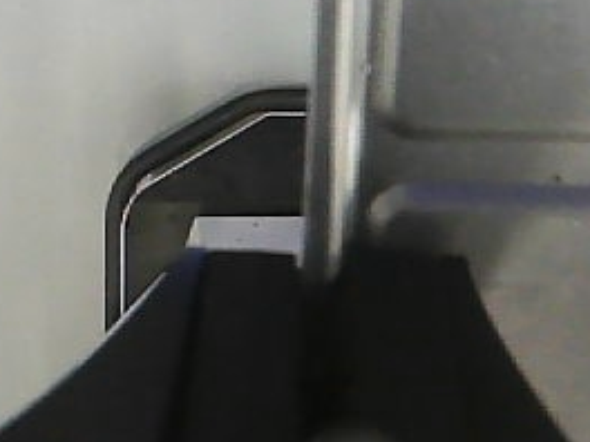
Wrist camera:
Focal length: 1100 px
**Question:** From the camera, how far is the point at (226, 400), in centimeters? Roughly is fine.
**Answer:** 10 centimeters

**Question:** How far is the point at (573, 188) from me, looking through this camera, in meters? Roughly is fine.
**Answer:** 0.14 meters

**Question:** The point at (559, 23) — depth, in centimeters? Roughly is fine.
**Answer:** 13 centimeters

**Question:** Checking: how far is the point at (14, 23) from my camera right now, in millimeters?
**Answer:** 1015 millimeters

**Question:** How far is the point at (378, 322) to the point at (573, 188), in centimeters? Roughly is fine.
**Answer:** 4 centimeters

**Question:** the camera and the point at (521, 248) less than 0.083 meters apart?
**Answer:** nope

